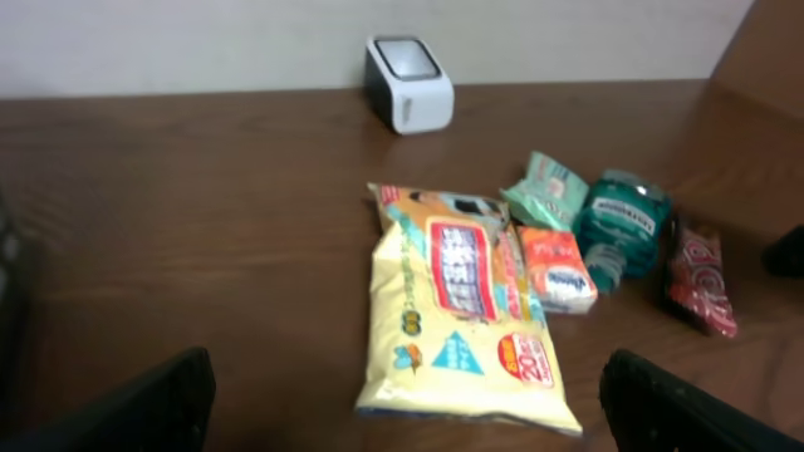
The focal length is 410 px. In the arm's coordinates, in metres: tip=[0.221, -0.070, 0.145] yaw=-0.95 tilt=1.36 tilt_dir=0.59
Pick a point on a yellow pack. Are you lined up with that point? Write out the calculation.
Yellow pack: at (459, 308)
Where the gripper would land if lowered vertically: below the picture
Offset right in the picture ≈ 0.053 m
Offset up in the picture ≈ 0.126 m
Picture right, in the arm's axes = (cos(yaw), sin(yaw)) = (cos(-0.95), sin(-0.95)) = (0.582, -0.813)
Picture up, in the arm's axes = (-sin(yaw), cos(yaw)) = (0.813, 0.582)
Move = offset right × picture right + offset up × picture up = 0.053 × (0.582, -0.813) + 0.126 × (0.813, 0.582) = (0.133, 0.030) m
New position = tip + move = (0.221, -0.070) + (0.133, 0.030) = (0.354, -0.040) m
Length of the move = √(0.133² + 0.030²) = 0.136 m
Lined up (within 0.02 m)? 0.136 ≥ 0.02, so no
